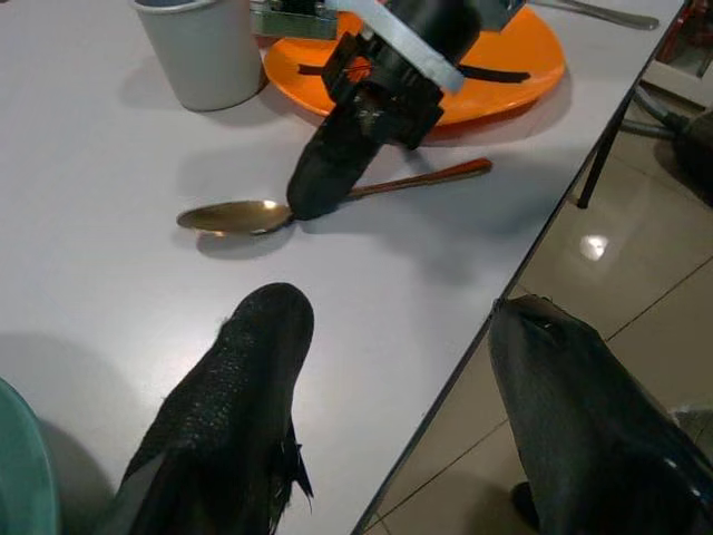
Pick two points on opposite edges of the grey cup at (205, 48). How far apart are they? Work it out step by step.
Actual size: about 7.3 cm
Endpoints: (158, 59), (255, 38)
Size in pixels = sqrt((255 - 158)^2 + (59 - 38)^2) = 99 px
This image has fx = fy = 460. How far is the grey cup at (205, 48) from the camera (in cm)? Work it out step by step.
Distance = focal length * actual size / size in pixels = 460 * 7.3 / 99 = 33.9 cm
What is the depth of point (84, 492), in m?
0.20
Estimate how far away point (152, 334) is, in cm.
24.3
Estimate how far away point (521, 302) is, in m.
0.09
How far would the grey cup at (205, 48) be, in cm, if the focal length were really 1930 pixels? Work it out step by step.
Distance = focal length * actual size / size in pixels = 1930 * 7.3 / 99 = 142.3 cm
